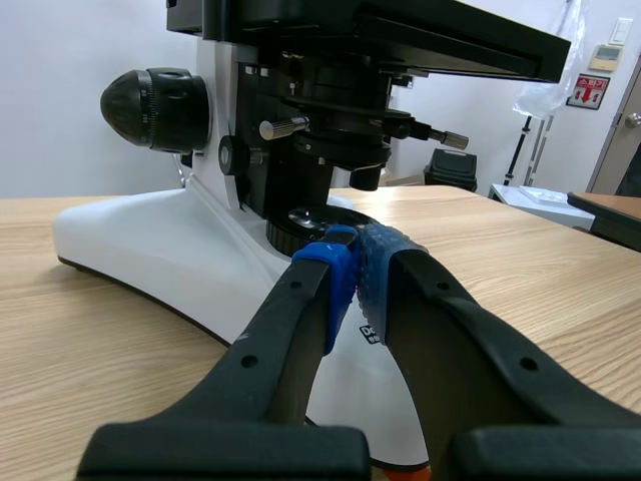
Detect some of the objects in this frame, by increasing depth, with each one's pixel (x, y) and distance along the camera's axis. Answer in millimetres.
- white microscope: [283, 95]; 200 mm
- red sign: [589, 90]; 2402 mm

